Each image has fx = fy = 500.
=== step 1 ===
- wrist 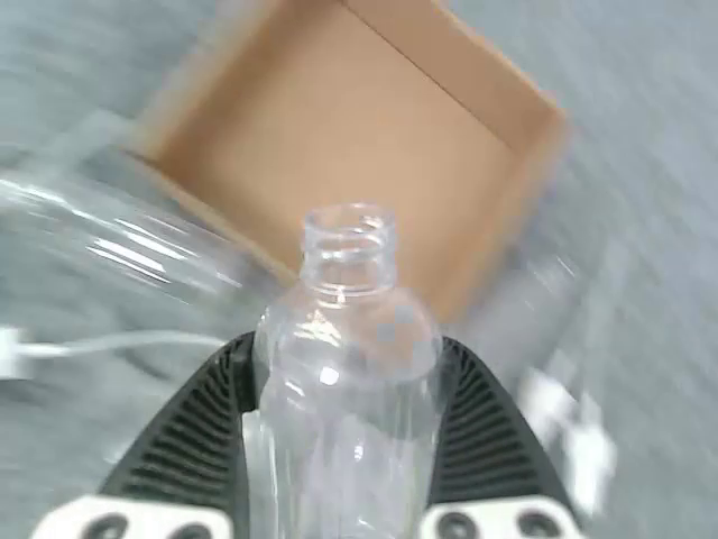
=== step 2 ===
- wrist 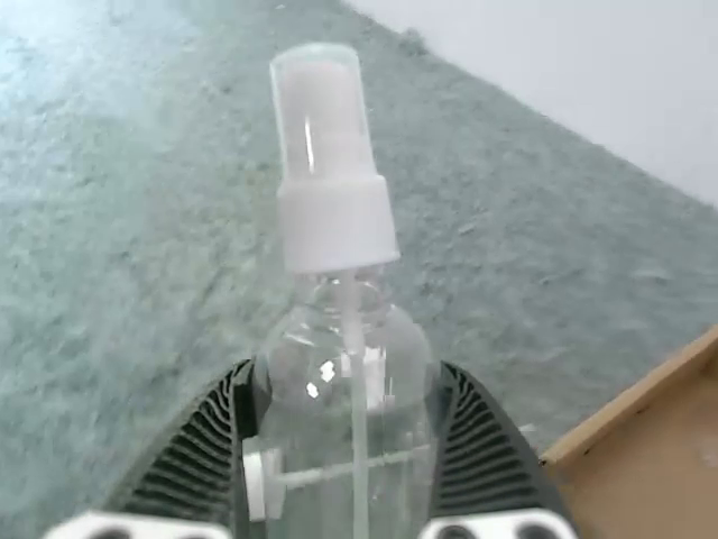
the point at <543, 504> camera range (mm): 79
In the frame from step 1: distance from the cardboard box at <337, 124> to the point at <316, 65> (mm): 43
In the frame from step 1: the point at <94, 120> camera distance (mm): 310
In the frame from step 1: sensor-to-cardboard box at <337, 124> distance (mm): 357
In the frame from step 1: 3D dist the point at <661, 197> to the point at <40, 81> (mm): 462
